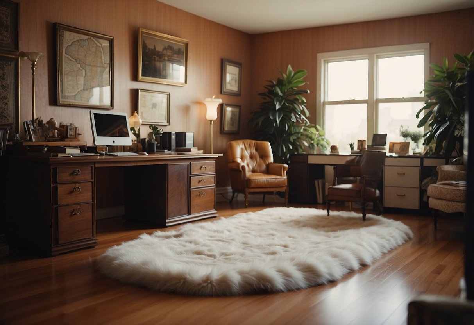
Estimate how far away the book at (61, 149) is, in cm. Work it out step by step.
Endpoints: (46, 149), (80, 150)
Physical size ≈ 28.4 cm
Apparent size = √((80 − 46)² + (150 − 149)²) = 34 px
Focal length ≈ 430 px
Distance from the camera = focal length × physical size ÷ apparent size = 430 × 28.4 ÷ 34 = 359.2 cm
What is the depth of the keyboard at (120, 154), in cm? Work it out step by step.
Endpoints: (107, 154), (138, 153)
Physical size ≈ 29.5 cm
Apparent size = √((138 − 107)² + (154 − 153)²) = 31 px
Distance from the camera = focal length × physical size ÷ apparent size = 430 × 29.5 ÷ 31 = 409.2 cm
